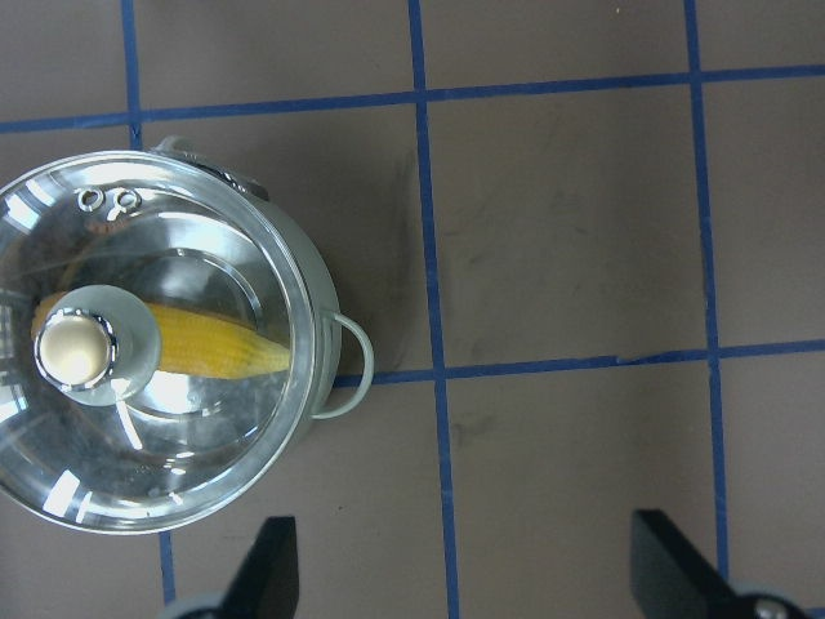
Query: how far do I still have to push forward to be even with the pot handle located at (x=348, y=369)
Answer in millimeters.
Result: 340 mm
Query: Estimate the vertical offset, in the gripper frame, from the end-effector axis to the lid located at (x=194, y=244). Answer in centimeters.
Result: Up: 8.0 cm
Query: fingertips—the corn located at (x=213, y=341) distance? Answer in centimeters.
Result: 27.3 cm
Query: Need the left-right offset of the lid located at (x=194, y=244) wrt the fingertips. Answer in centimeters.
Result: Left: 16.0 cm
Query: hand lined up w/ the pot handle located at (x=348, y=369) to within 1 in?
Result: No
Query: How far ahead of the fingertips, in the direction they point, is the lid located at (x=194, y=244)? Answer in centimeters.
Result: 24.4 cm
